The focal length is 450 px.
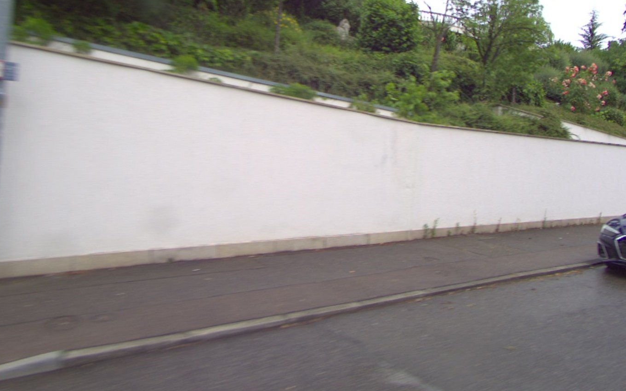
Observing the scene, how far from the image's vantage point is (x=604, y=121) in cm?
1821

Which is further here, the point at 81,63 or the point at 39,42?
the point at 39,42

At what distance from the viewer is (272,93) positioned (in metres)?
7.98

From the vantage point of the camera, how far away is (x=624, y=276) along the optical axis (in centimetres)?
710

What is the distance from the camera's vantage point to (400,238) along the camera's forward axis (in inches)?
356

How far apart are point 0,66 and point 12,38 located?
132cm

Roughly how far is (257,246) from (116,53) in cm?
361

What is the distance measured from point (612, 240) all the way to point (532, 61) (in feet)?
21.4

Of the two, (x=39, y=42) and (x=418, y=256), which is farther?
(x=418, y=256)

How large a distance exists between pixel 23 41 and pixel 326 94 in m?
5.16

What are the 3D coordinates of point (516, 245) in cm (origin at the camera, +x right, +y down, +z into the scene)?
(398, 93, 916)

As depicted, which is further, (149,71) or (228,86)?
(228,86)

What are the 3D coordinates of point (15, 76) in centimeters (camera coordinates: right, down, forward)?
(-360, -139, 524)

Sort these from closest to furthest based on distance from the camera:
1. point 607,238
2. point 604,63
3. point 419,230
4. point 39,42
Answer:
point 39,42
point 607,238
point 419,230
point 604,63

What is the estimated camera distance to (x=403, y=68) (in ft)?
40.4

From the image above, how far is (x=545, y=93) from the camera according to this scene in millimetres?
20584

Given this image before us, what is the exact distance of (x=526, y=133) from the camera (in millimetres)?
11514

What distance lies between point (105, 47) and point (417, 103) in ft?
21.5

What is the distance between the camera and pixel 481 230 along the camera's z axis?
1060 centimetres

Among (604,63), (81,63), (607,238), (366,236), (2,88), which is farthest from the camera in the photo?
(604,63)

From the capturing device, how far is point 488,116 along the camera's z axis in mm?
10922

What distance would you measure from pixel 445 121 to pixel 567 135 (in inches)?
217

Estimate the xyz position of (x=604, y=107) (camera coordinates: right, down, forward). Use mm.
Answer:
(13598, -3991, 21654)
